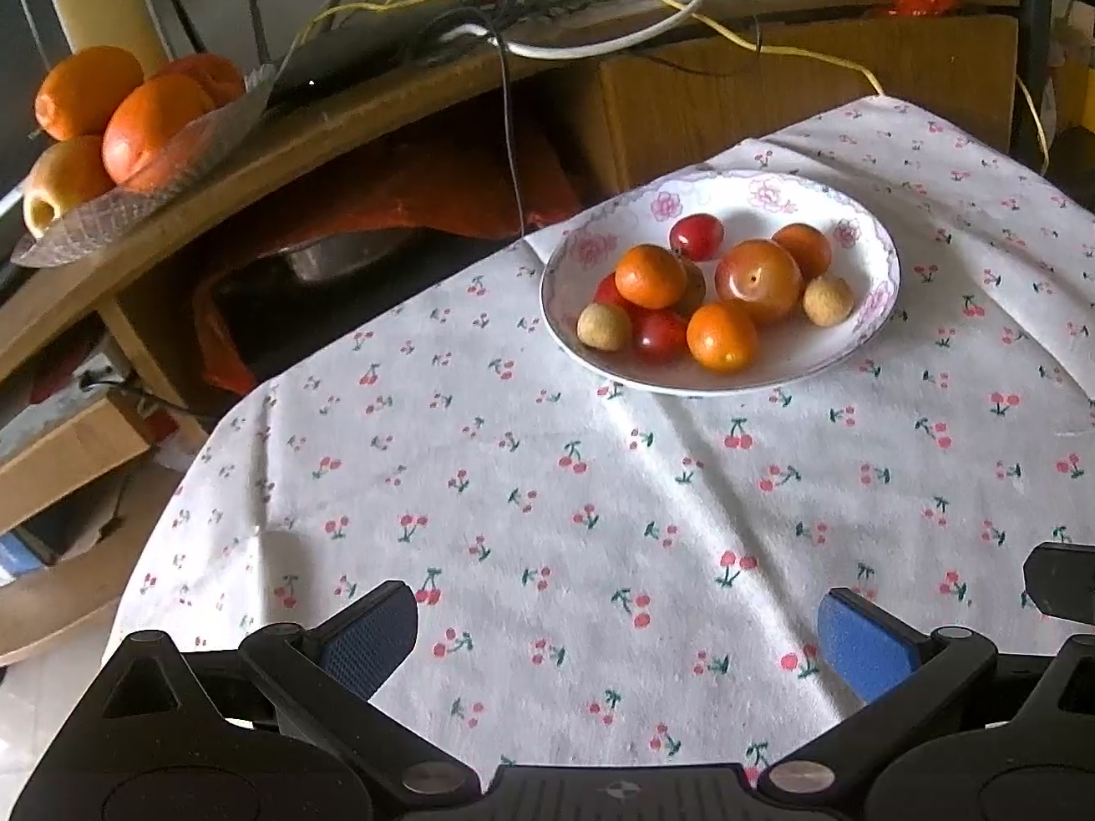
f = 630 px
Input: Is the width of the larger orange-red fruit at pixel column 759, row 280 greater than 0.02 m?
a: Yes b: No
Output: a
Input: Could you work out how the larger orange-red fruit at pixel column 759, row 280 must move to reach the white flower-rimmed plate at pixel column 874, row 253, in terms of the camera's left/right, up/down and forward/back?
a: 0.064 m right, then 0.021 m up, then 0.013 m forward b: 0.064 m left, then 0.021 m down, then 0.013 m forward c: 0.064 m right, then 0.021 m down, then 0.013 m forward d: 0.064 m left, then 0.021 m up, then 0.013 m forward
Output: a
